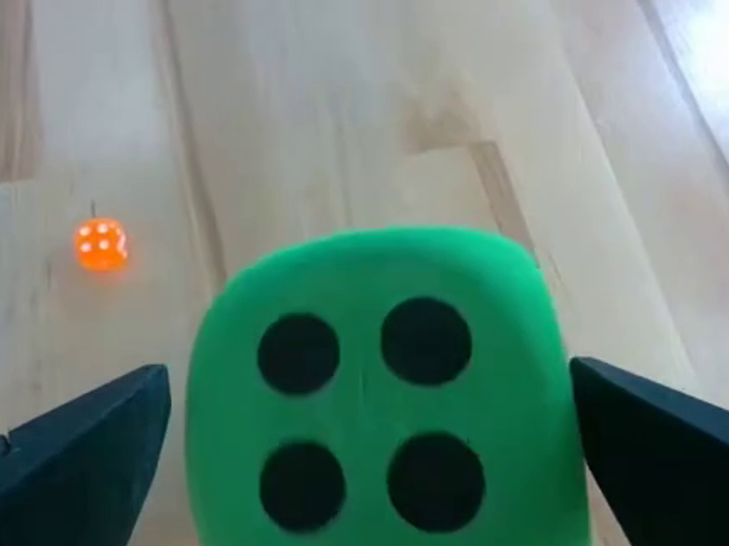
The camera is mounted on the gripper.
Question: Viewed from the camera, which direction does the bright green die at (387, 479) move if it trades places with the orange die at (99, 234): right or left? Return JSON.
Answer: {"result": "left"}

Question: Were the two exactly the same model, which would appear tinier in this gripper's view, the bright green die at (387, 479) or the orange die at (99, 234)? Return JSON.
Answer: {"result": "the orange die"}

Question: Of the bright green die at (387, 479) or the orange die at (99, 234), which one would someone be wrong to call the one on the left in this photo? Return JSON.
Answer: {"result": "the bright green die"}

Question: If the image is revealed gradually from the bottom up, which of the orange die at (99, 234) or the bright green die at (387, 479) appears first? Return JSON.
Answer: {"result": "the bright green die"}

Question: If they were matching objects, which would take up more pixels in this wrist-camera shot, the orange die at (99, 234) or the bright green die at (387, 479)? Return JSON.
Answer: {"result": "the bright green die"}

